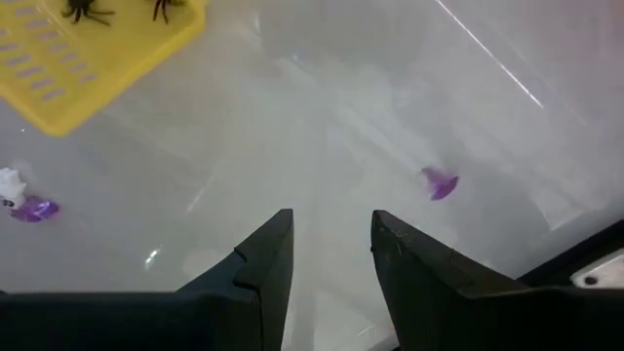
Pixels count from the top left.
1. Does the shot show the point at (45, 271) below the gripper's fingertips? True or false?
True
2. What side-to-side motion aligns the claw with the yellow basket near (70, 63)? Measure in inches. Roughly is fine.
left 6
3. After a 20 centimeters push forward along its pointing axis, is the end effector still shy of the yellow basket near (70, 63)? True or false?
False
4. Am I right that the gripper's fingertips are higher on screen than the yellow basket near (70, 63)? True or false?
False
